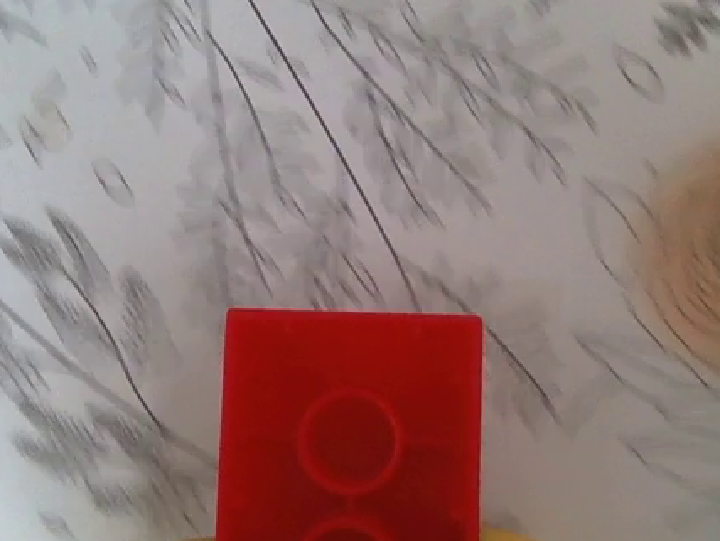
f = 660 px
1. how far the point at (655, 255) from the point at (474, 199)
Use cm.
2.9 cm.
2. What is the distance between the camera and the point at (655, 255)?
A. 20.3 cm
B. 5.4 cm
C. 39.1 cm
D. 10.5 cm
D.
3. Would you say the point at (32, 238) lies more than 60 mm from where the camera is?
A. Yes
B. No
A.
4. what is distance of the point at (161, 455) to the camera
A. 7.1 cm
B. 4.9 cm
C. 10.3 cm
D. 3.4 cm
C.
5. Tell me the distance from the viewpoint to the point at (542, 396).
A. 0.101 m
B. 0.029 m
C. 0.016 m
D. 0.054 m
A.
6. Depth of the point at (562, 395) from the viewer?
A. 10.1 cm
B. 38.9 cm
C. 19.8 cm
A.
